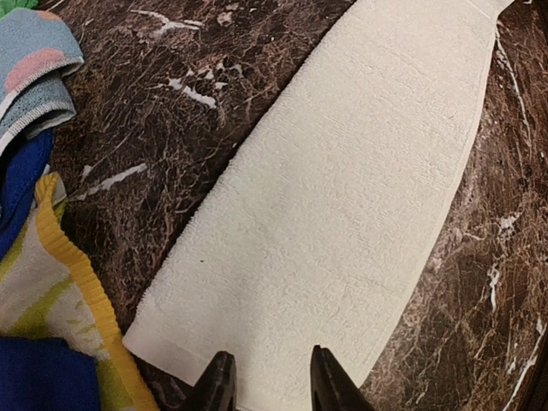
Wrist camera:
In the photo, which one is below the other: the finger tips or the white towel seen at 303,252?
The finger tips
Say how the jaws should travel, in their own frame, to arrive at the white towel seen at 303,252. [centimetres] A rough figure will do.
2 cm to the right, 0 cm up and 7 cm forward
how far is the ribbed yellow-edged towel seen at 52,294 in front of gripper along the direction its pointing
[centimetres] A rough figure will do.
Roughly 4 cm
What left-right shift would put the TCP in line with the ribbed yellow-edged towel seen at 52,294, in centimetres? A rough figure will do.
13 cm to the left
